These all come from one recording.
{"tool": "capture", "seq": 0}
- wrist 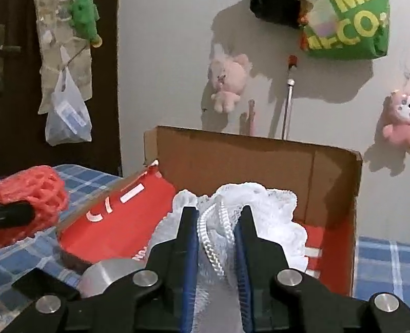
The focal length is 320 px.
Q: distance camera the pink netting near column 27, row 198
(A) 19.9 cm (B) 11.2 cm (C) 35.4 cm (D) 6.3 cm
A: A
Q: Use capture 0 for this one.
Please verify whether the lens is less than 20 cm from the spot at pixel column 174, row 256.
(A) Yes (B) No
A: A
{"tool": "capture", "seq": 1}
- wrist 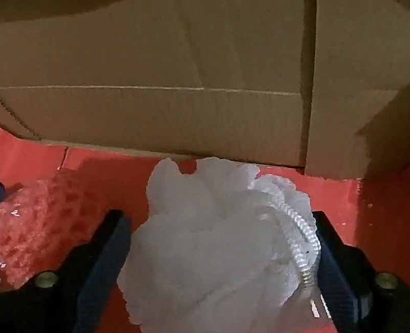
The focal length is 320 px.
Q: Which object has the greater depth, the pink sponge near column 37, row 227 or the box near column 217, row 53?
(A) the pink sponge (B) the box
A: A
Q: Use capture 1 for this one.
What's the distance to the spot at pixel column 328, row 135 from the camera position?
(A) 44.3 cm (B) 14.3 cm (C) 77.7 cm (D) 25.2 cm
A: B
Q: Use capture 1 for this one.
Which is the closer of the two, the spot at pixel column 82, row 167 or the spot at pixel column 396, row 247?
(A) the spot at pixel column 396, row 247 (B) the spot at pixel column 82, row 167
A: A
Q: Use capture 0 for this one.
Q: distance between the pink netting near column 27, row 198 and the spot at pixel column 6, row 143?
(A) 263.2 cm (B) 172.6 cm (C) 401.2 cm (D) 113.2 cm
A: D
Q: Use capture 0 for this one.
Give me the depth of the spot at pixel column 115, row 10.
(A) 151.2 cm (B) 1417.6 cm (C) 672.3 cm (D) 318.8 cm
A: A
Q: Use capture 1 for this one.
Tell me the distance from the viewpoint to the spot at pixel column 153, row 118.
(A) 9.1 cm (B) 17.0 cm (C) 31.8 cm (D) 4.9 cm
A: B
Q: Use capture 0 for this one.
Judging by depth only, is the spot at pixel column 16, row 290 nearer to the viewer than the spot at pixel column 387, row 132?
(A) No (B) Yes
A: B
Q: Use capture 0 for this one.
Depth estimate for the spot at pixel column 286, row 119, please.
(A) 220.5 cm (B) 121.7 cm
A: B
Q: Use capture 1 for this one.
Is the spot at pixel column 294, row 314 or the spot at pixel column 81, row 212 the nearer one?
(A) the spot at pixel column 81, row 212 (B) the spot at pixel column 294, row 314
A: B
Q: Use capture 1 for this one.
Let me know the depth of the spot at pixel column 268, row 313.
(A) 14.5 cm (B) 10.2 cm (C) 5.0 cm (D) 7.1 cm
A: B
